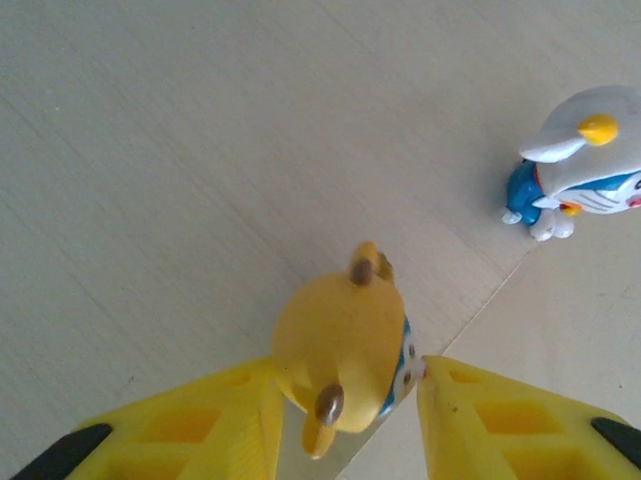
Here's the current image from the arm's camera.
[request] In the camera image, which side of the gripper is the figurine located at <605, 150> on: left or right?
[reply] right
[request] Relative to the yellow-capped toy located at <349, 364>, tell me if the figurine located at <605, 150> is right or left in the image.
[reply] right
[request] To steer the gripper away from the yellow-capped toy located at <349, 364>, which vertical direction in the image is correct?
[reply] down
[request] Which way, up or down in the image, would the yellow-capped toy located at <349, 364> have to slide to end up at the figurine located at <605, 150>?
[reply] up
